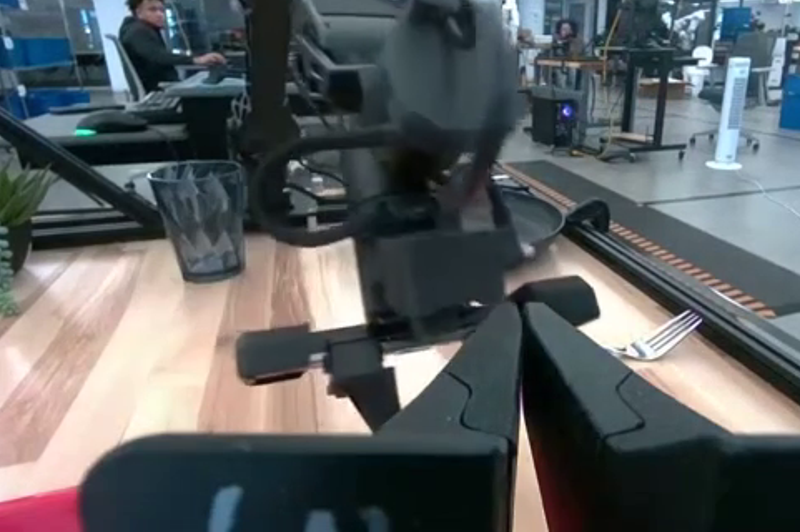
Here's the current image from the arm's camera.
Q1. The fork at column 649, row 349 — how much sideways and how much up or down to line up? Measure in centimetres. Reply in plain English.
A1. To line the gripper up with the fork at column 649, row 349, it should move 13.6 cm right and 18.4 cm down.

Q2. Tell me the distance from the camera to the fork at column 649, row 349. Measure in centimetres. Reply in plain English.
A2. The z-distance from the camera to the fork at column 649, row 349 is 43.9 cm.

